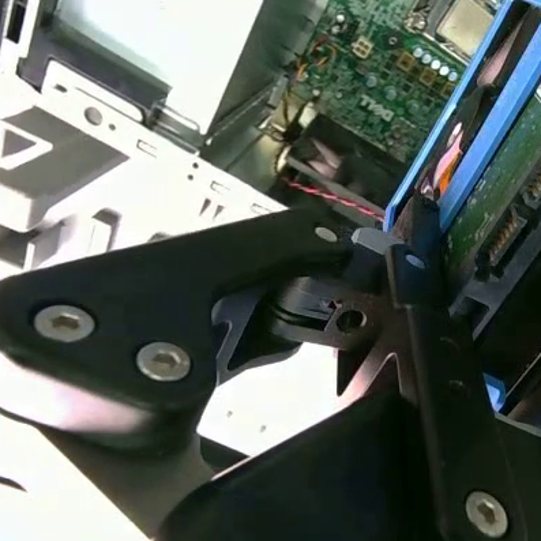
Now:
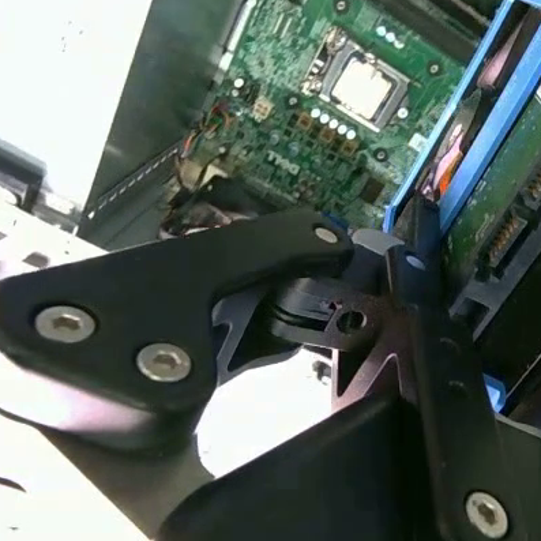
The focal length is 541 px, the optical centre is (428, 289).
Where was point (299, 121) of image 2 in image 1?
[398, 62]
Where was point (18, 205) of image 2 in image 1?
[143, 122]
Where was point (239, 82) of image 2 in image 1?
[340, 18]
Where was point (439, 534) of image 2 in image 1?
on the gripper
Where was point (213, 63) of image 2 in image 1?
[310, 0]
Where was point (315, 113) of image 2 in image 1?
[417, 53]
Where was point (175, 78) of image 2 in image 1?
[291, 1]
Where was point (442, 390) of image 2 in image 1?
on the gripper
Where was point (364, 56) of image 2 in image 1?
out of view
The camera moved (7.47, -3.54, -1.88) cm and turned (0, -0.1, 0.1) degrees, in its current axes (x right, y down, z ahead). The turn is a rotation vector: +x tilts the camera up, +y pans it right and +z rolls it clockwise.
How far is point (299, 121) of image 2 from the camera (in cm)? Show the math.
Match in image 1: (398, 62)
Lens distortion: small
With the camera's turn undone = (398, 62) rotated by (0, 0.1, -0.1) degrees = (399, 62)
Shift in x = 399 - 299 = 100 px
Pixels from centre = 399 - 428 = -29 px
Depth = (focal length * move right - pixels from centre * move ahead) / shift = (541 * 7.47 - (-29) * (-1.88)) / 100 = (4041.27 - 54.52) / 100 = 3986.75 / 100 = 39.9 cm
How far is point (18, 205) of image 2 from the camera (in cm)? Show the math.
Match in image 1: (143, 122)
Lens distortion: too large to triangulate
Depth ≈ 27.3 cm
